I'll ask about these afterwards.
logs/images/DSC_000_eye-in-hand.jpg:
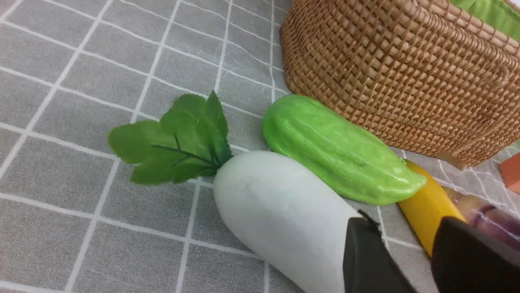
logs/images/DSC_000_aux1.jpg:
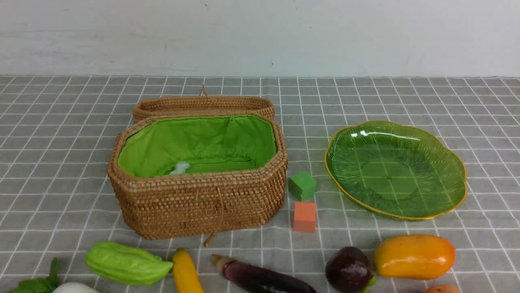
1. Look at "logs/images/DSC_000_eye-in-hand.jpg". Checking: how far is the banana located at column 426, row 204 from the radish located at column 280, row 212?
16.4 cm
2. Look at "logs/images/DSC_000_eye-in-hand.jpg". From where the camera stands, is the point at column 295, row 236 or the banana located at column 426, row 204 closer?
the point at column 295, row 236
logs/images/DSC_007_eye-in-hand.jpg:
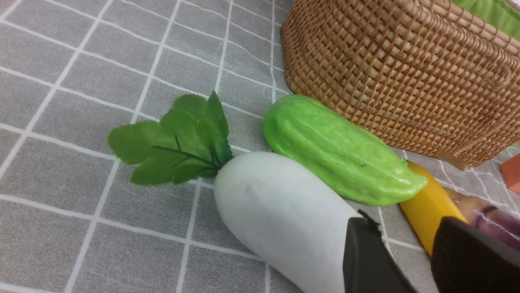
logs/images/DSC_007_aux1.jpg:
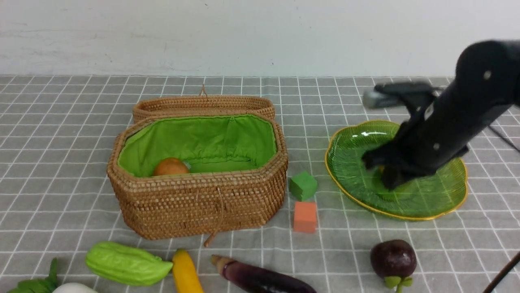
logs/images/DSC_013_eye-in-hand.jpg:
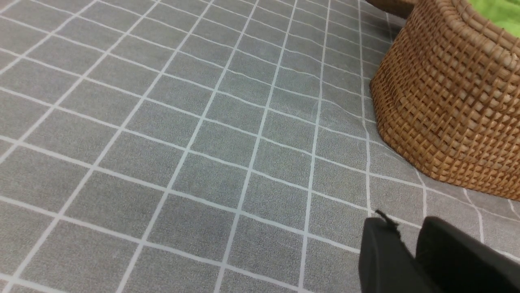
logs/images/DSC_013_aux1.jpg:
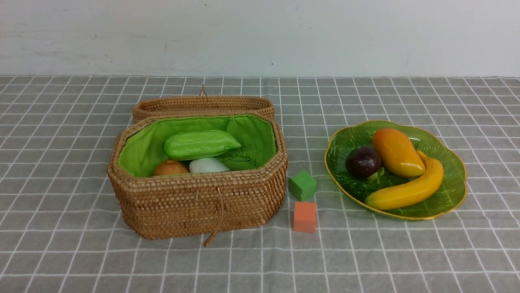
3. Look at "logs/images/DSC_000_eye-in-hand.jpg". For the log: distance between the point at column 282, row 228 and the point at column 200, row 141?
6.8 cm
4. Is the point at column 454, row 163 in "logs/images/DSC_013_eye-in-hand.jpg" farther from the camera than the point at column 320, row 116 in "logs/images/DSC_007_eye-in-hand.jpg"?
yes
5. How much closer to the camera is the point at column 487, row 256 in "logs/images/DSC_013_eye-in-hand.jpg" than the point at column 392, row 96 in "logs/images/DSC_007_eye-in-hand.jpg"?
22.9 cm
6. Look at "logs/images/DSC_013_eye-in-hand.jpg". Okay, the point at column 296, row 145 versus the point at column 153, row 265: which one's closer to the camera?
the point at column 153, row 265
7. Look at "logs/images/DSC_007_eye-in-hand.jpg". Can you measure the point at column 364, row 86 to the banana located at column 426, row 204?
10.8 cm
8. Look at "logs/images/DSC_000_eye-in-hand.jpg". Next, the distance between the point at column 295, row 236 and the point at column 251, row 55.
22.4 cm
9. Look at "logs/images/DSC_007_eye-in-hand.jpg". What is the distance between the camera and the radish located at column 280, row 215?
19.0 cm
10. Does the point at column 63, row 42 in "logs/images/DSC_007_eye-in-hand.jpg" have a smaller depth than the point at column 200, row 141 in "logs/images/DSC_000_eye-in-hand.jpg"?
no
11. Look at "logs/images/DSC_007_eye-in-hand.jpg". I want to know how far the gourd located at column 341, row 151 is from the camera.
26.3 cm
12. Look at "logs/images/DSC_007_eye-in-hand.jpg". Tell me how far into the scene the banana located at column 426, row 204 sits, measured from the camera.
29.9 cm
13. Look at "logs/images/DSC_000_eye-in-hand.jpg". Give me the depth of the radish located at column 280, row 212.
19.1 cm
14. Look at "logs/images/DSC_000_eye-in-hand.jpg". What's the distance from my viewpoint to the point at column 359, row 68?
30.2 cm
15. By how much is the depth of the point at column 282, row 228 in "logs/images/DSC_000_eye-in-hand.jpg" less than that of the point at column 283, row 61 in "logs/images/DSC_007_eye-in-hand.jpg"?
19.3 cm
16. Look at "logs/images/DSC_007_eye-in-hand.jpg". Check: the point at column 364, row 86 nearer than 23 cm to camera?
no
